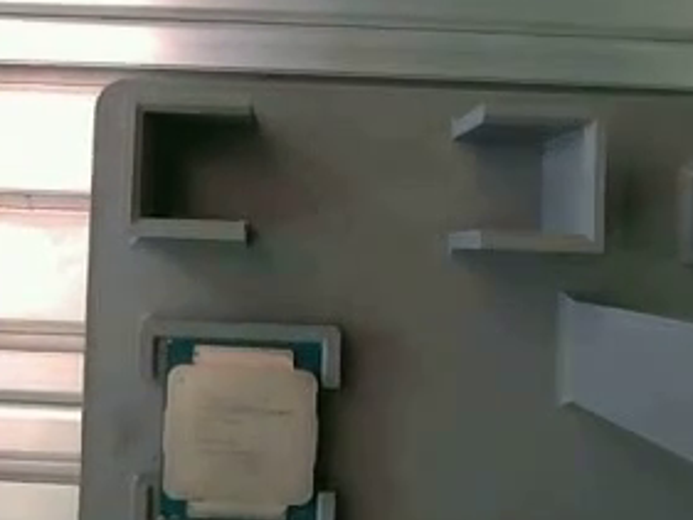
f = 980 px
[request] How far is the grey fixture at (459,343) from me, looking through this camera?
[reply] Approximately 30 centimeters.
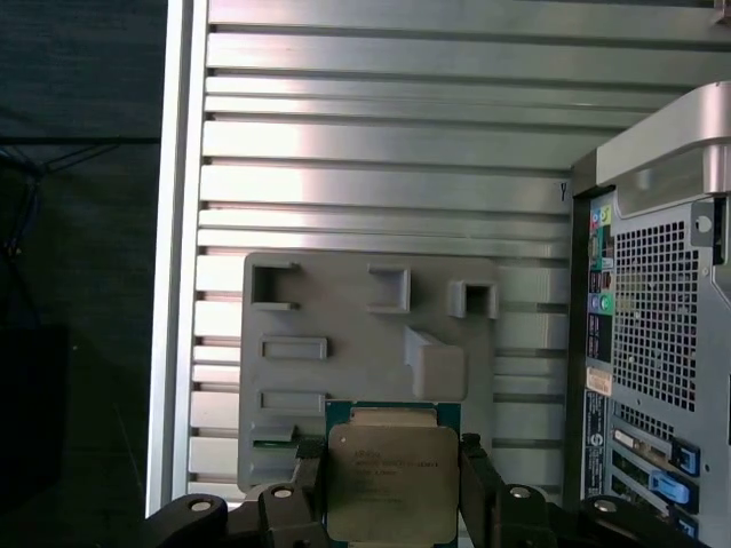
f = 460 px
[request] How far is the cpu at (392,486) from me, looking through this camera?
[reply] Approximately 15 centimeters.
